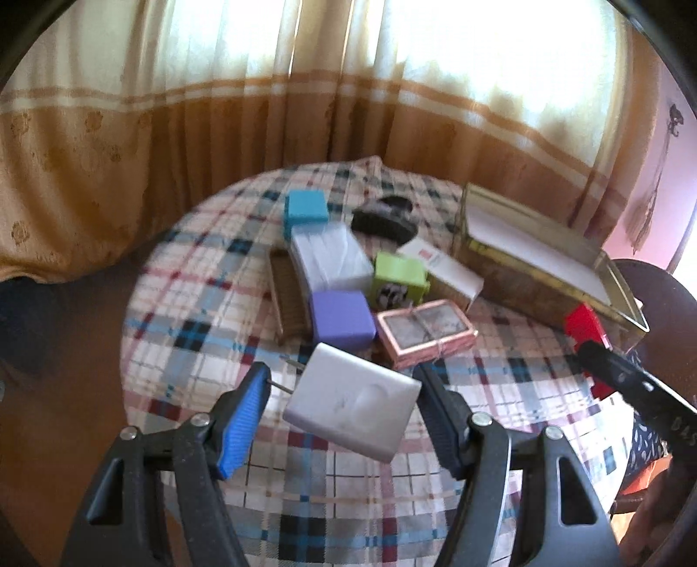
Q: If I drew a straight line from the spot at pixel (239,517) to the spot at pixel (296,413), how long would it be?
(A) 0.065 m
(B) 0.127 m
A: A
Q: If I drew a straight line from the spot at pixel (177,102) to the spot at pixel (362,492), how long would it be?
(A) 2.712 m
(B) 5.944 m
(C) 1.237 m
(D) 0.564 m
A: C
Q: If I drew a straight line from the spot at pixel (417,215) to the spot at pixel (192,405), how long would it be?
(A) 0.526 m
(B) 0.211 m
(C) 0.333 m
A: C
